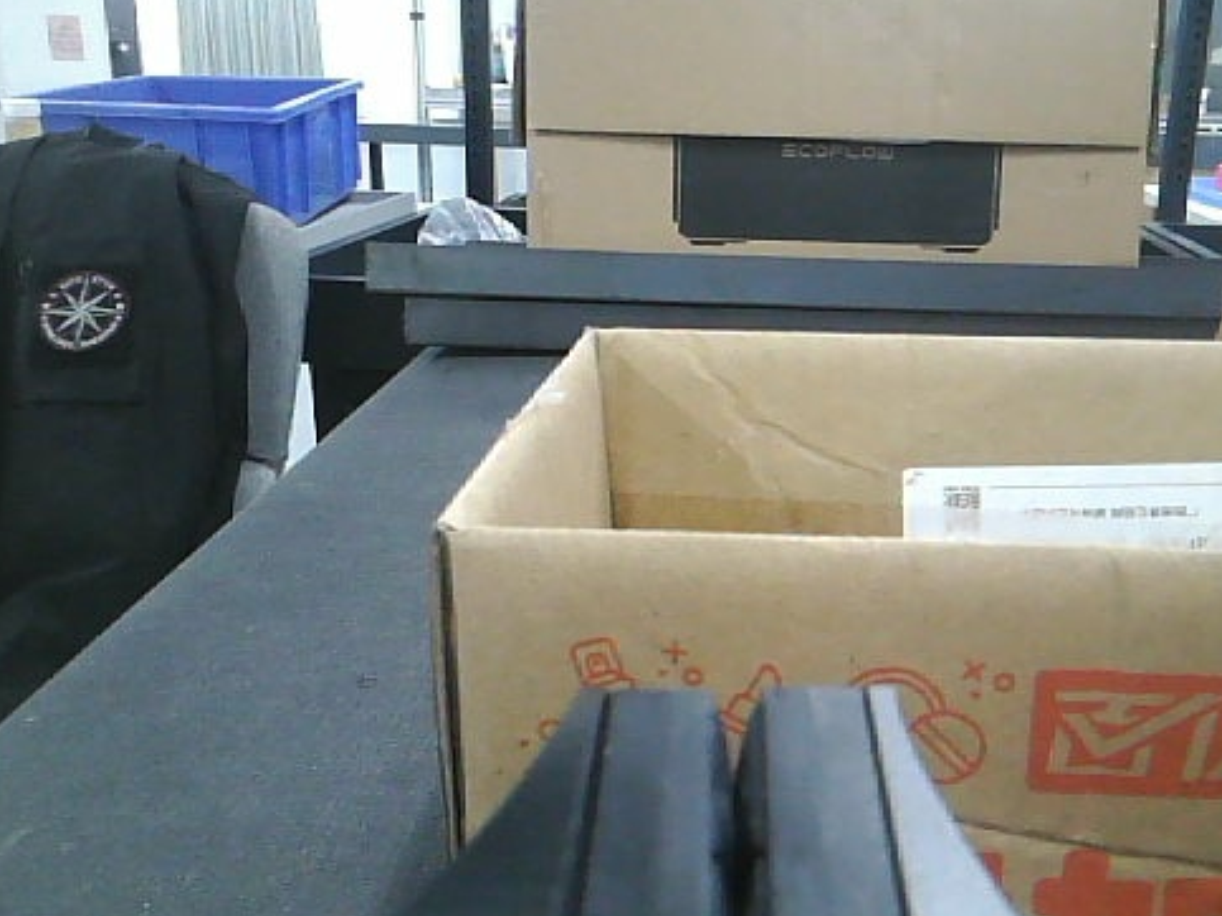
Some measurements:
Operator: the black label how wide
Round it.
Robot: 8 centimetres.
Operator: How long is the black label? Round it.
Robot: 26 centimetres.
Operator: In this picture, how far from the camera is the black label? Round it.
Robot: 99 centimetres.
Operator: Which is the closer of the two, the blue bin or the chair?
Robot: The chair.
